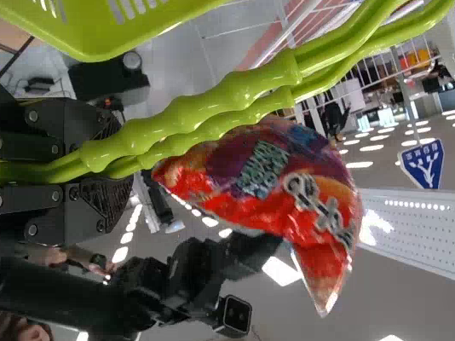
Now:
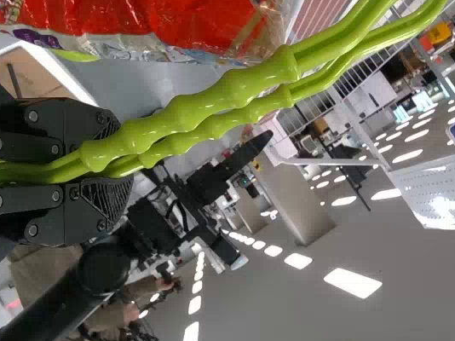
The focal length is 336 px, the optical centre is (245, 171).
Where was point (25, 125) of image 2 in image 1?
on the gripper
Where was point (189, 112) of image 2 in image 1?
moved
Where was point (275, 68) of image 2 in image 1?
moved
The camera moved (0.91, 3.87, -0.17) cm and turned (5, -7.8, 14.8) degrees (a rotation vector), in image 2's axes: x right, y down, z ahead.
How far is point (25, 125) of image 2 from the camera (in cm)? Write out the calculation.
In image 1: it moves with the camera, so can't triangulate
Depth ≈ 12.5 cm
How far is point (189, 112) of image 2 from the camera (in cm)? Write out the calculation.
In image 1: it moved, so can't triangulate
Depth ≈ 11.9 cm
